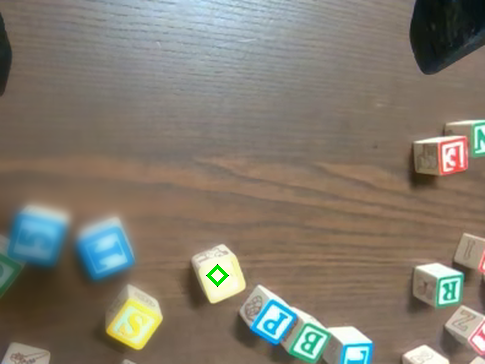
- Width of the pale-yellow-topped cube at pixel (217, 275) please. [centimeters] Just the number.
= 3.2
